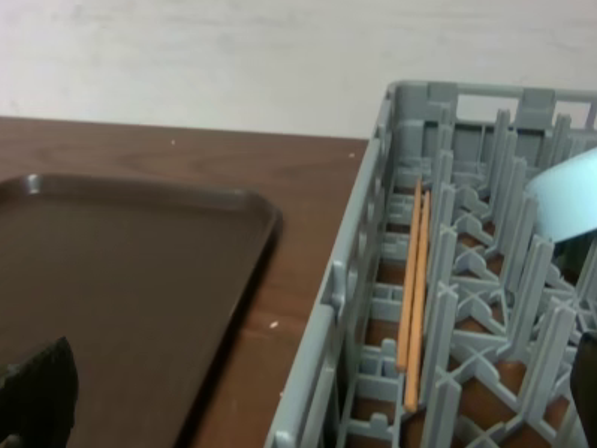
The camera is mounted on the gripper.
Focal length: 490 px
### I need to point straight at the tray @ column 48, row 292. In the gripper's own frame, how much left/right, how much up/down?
left: 0.211 m and down: 0.144 m

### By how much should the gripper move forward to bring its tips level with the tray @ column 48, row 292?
roughly 0.229 m

